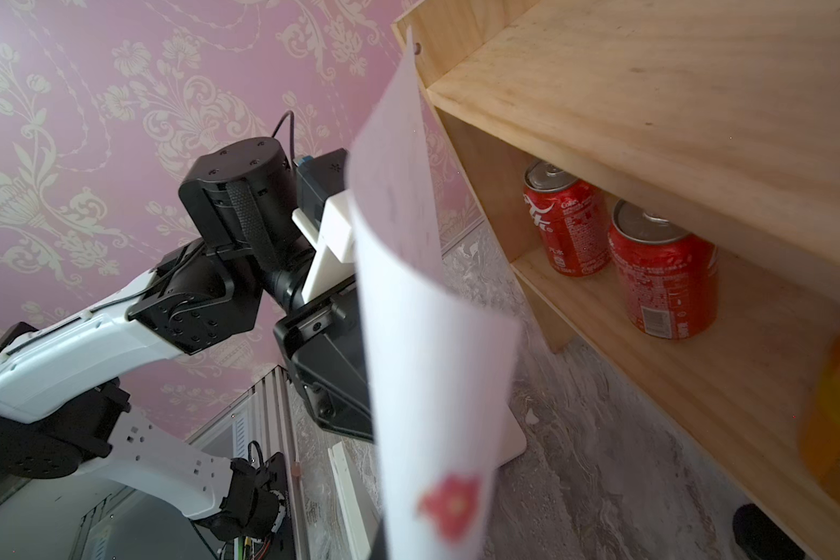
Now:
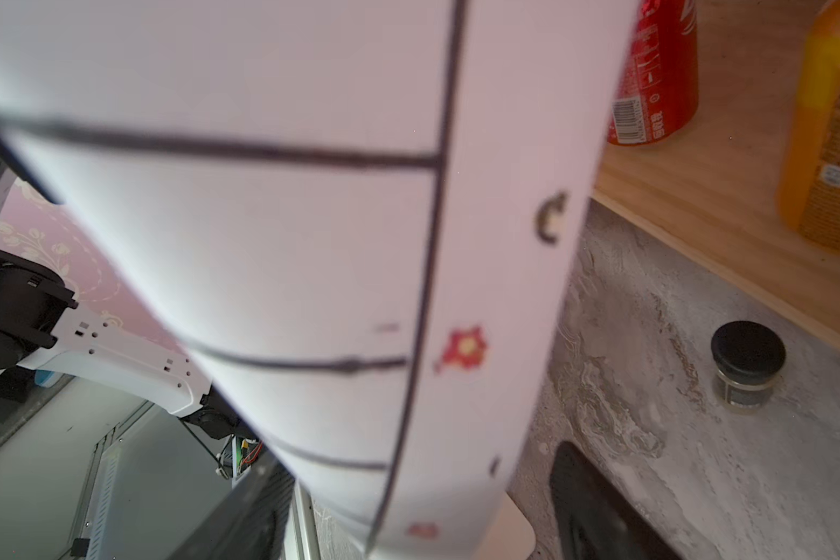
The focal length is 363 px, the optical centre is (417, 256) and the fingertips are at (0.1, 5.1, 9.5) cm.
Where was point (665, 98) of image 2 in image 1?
[690, 314]
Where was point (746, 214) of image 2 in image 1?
[768, 441]
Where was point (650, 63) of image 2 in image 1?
[680, 294]
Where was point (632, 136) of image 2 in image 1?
[659, 332]
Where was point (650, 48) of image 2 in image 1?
[680, 285]
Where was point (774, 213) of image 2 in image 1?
[796, 449]
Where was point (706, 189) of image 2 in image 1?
[729, 402]
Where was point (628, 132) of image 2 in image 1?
[655, 329]
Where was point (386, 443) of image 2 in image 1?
out of view
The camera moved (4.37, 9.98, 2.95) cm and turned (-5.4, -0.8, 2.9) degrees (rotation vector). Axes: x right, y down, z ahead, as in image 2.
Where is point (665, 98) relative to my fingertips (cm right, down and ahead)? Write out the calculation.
Match in image 1: (690, 314)
Lens distortion: small, but non-square pixels can throw off triangulation
Depth by eye ≈ 23.5 cm
Right of the camera ≈ 16.0 cm
Down from the camera ≈ -9.5 cm
Offset = (right, down, depth) - fingertips = (16.0, -9.5, 23.5) - (0.1, 5.1, 9.5) = (15.9, -14.6, 14.0) cm
Would closing now pinch that exact spot? no
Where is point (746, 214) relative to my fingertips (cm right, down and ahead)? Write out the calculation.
Match in image 1: (768, 441)
Lens distortion: small, but non-square pixels can throw off triangulation
Depth by eye ≈ 21.0 cm
Right of the camera = (x - centre x) * depth / focal length = (746 - 417) * 21.0 / 363 = 19.0 cm
Down from the camera = (y - centre y) * depth / focal length = (214 - 256) * 21.0 / 363 = -2.4 cm
Offset = (right, down, depth) - fingertips = (19.0, -2.4, 21.0) - (0.1, 5.1, 9.5) = (18.9, -7.5, 11.5) cm
Would closing now pinch that exact spot? no
